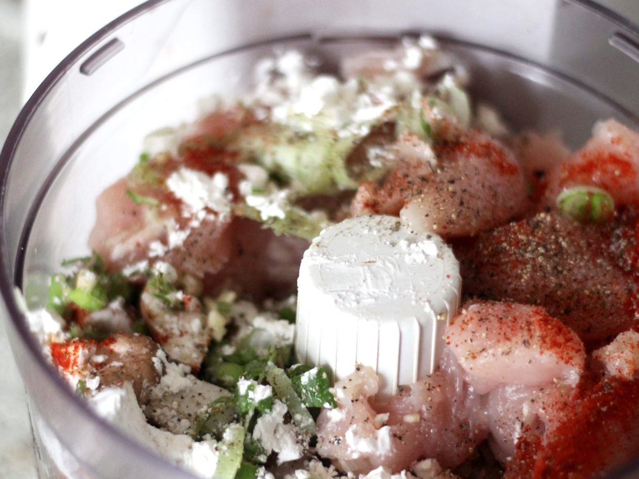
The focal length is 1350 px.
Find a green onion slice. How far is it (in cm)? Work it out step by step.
Pixel: (586, 204)
Endpoints: (556, 201), (614, 207)
Size in pixels = sqrt((614 - 556)**2 + (207 - 201)**2) = 58 px
Actual size ~ 1.4 cm
Distance = focal length * actual size / size in pixels = 1350 * 1.4 / 58 = 32.6 cm
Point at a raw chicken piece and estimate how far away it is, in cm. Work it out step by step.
Pixel: (551, 274)
Endpoints: (459, 243), (633, 312)
Size in pixels = sqrt((633 - 459)**2 + (312 - 243)**2) = 187 px
Actual size ~ 4.2 cm
Distance = focal length * actual size / size in pixels = 1350 * 4.2 / 187 = 30.3 cm
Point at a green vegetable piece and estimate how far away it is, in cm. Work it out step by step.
Pixel: (290, 399)
Endpoints: (267, 364), (313, 435)
Size in pixels = sqrt((313 - 267)**2 + (435 - 364)**2) = 85 px
Actual size ~ 1.8 cm
Distance = focal length * actual size / size in pixels = 1350 * 1.8 / 85 = 28.6 cm
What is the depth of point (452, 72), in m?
0.382
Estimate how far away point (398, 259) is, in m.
0.298
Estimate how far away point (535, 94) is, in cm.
38.0
